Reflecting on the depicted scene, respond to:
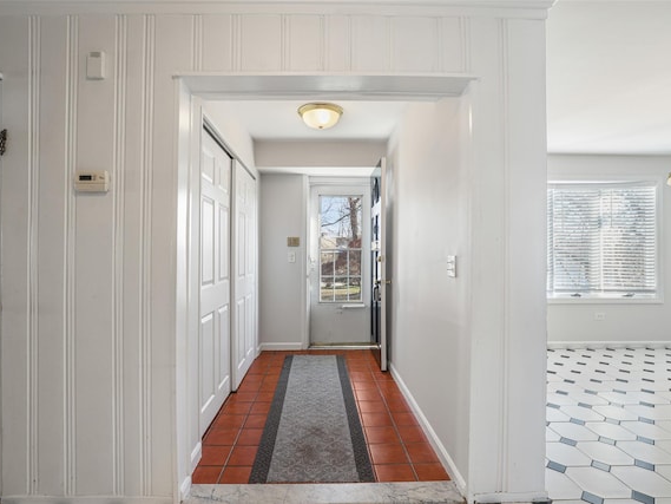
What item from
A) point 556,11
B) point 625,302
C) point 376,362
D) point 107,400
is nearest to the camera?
point 107,400

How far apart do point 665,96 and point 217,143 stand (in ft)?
12.1

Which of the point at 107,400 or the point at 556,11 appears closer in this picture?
the point at 107,400

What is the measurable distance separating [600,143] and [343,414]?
4.32 meters

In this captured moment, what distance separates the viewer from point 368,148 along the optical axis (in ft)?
13.3

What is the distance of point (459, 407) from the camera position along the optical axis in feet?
6.00

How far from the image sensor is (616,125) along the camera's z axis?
373 cm

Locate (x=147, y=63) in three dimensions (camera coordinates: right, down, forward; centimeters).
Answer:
(-89, -90, 166)

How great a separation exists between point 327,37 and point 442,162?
957 millimetres

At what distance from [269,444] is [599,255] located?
4.91m

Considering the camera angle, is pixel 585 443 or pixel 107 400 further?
pixel 585 443

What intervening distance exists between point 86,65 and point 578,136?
461 centimetres

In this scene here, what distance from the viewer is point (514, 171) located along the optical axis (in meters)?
1.73

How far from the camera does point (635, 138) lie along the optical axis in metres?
4.14

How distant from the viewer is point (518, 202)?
5.69ft

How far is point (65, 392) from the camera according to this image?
5.34 feet

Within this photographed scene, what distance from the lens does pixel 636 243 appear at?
485cm

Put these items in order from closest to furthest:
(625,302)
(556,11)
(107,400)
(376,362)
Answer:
1. (107,400)
2. (556,11)
3. (376,362)
4. (625,302)

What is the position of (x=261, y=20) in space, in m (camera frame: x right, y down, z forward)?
(-0.36, -1.10, 1.67)

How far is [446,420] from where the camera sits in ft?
6.72

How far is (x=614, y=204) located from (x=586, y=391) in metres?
2.86

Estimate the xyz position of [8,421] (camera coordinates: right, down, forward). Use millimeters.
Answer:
(-1547, 804, 1622)

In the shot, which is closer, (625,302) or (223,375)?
(223,375)
